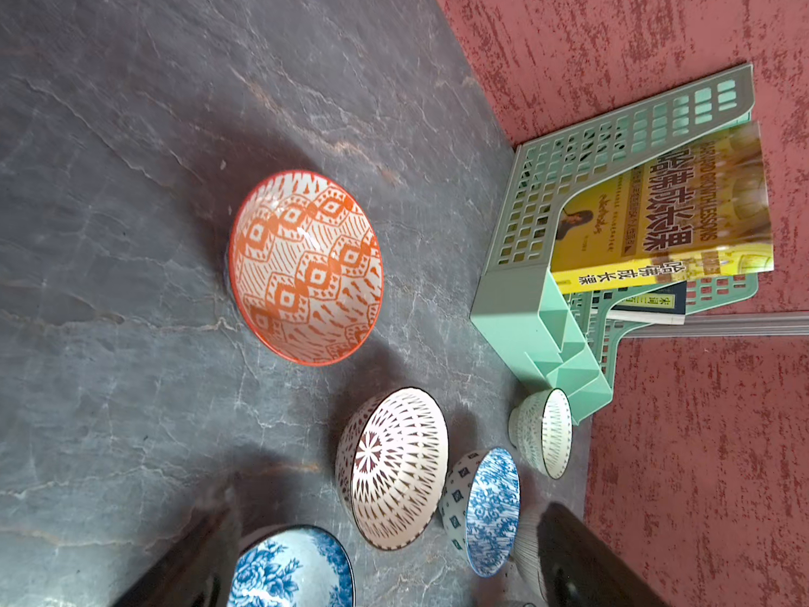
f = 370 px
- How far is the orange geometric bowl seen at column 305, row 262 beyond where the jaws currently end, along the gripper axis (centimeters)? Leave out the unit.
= 20.6
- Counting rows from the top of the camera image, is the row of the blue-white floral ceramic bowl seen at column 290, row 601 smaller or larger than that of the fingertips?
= larger
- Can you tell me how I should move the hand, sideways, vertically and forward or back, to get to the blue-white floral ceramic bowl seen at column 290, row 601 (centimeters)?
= 6.6 to the left, then 19.1 down, then 7.9 forward
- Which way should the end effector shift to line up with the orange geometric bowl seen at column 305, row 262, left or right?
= left
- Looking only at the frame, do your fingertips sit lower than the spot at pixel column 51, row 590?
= no
